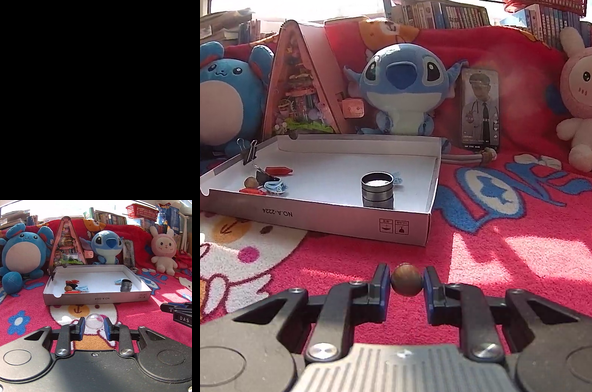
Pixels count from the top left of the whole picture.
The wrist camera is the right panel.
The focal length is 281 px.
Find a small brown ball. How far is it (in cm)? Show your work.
Position in the image: (406, 279)
Edges: (406, 263), (406, 296)
Apparent size = 296 − 263 = 33 px
Actual size ≈ 1.5 cm
Depth = focal length × actual size / apparent size = 281 × 1.5 / 33 = 12.8 cm
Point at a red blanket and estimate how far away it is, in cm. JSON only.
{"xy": [540, 264], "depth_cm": 22.0}
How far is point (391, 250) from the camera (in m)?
0.245
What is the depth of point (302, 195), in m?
0.327
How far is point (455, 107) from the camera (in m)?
0.489
